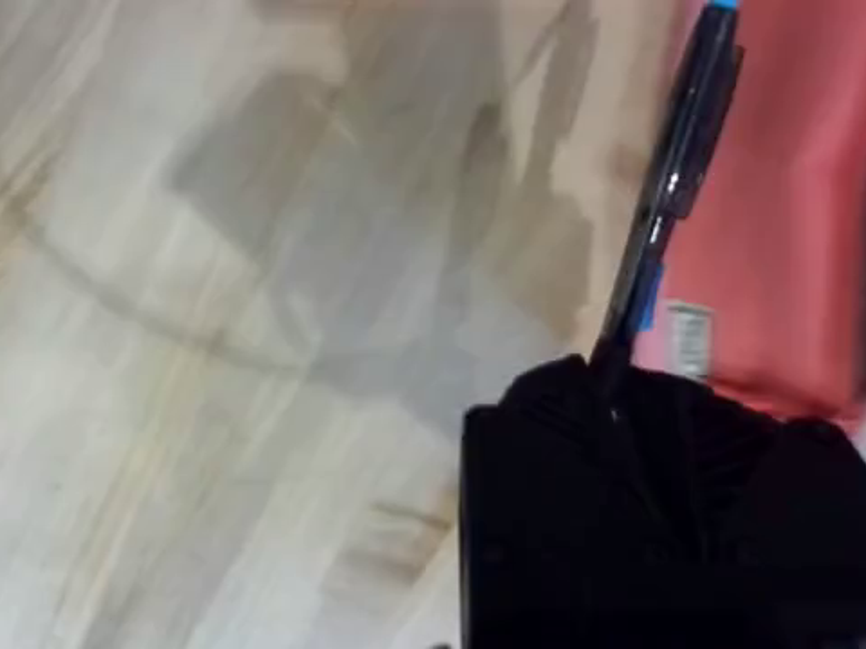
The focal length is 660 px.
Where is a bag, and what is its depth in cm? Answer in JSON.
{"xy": [816, 201], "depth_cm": 22.1}
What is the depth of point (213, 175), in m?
0.256
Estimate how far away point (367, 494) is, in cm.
32.2
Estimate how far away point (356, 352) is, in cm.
29.3
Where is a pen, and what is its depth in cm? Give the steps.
Location: (672, 181)
Edges: (643, 187), (694, 204)
Span in pixels = √((694 - 643)² + (204 - 187)²) = 54 px
Real span ≈ 1.5 cm
Distance = focal length × real span / span in pixels = 660 × 1.5 / 54 = 18.3 cm
